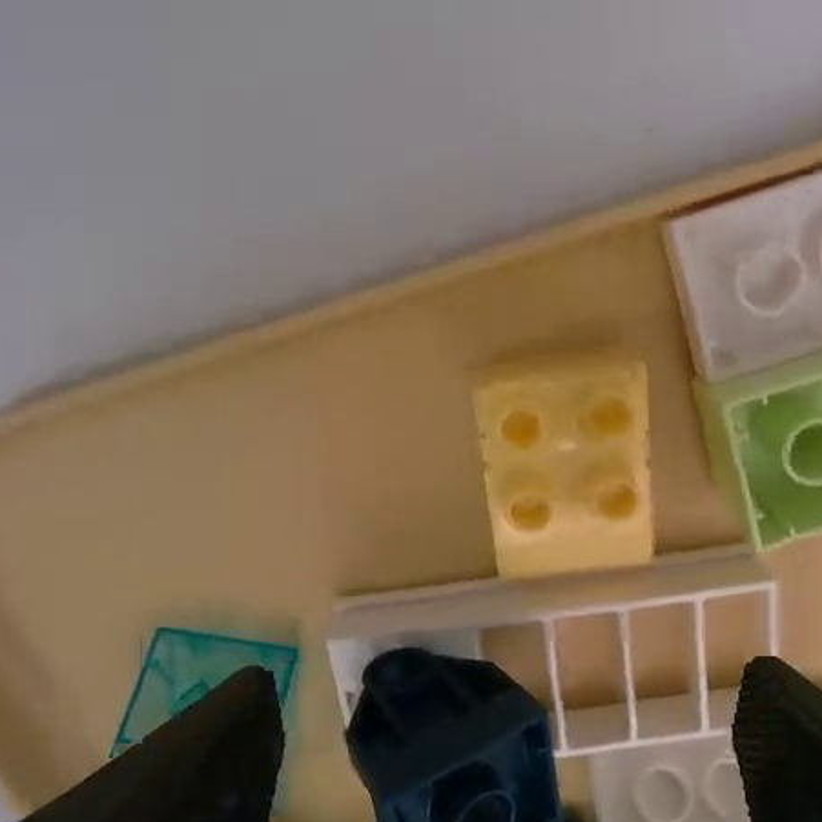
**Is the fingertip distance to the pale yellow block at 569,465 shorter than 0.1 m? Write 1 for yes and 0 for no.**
1

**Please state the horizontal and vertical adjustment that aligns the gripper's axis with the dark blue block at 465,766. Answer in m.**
left 0.008 m and down 0.036 m

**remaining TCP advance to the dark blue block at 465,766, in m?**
0.019 m

